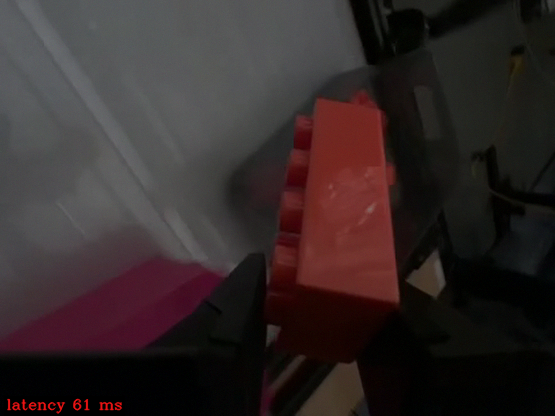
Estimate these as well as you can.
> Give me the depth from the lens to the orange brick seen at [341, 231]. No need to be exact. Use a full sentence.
Seen from the camera, the orange brick seen at [341, 231] lies at a depth of 8 cm.
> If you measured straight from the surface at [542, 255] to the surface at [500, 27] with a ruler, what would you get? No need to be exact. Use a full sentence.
A string stretched from the surface at [542, 255] to the surface at [500, 27] would measure 156 cm.
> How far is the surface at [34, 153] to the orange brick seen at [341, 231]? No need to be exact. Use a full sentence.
The distance of the surface at [34, 153] from the orange brick seen at [341, 231] is about 20 cm.
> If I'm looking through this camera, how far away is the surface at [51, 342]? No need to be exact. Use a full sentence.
The distance from the camera to the surface at [51, 342] is 19 cm.
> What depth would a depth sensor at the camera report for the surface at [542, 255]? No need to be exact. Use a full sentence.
The camera is separated from the surface at [542, 255] by 266 cm.
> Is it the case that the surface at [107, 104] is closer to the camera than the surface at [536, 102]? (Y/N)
Y
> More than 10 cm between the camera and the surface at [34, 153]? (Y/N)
Y
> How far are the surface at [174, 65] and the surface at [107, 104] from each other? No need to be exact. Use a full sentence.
A straight line from the surface at [174, 65] to the surface at [107, 104] would be 5 cm long.
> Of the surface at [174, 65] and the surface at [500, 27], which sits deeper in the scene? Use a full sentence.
Comparing the surface at [174, 65] with the surface at [500, 27], the object at greater depth is the surface at [500, 27].
